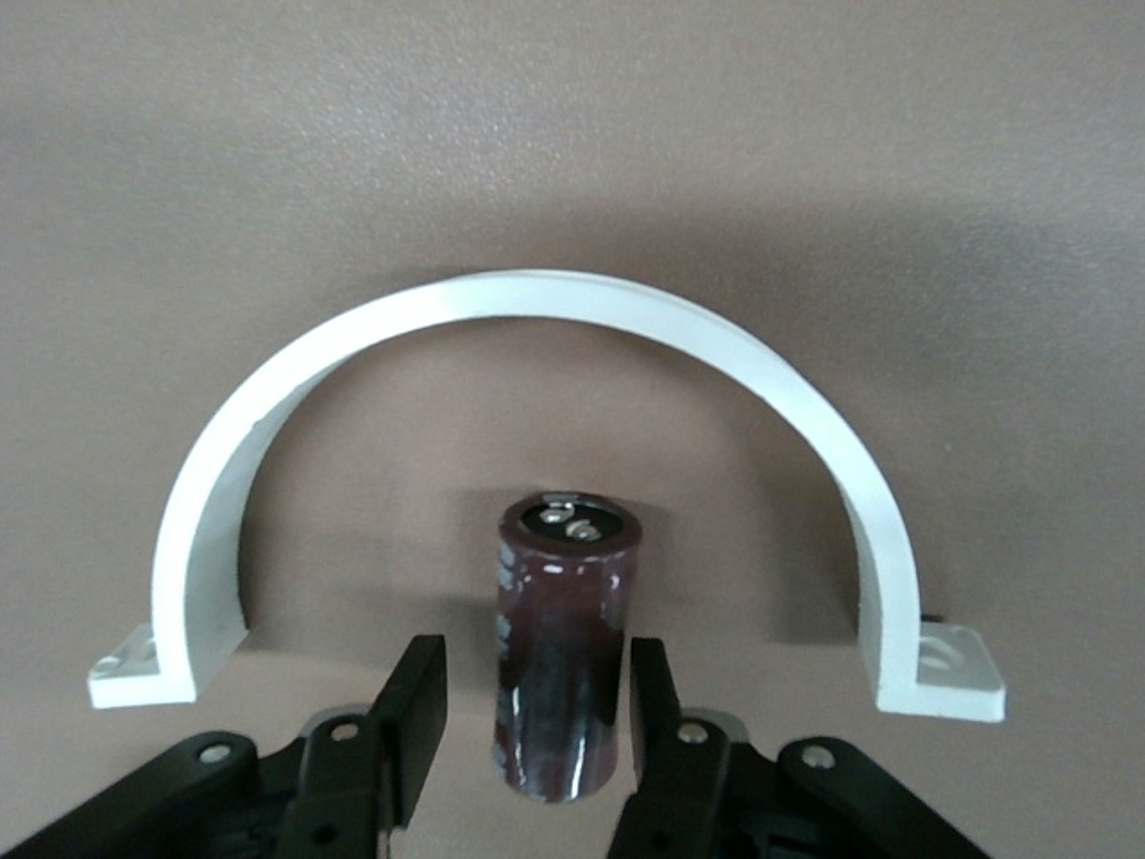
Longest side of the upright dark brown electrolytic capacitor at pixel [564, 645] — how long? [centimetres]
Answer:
6.6 centimetres
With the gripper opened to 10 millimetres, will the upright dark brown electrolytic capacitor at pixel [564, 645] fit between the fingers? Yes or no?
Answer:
No
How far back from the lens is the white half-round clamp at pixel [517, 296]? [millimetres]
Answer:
124 millimetres
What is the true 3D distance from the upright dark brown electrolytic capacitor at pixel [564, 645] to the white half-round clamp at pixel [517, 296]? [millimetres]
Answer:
68 millimetres
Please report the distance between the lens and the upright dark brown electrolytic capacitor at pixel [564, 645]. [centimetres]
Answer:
13.8 centimetres
